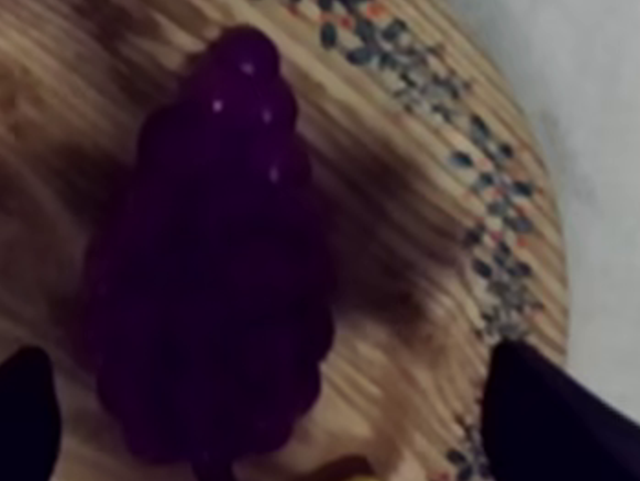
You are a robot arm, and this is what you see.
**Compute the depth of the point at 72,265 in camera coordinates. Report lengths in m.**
0.204

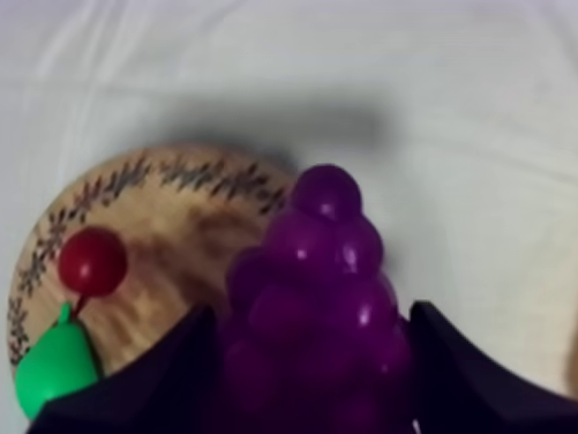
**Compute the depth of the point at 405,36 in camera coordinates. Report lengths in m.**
0.300

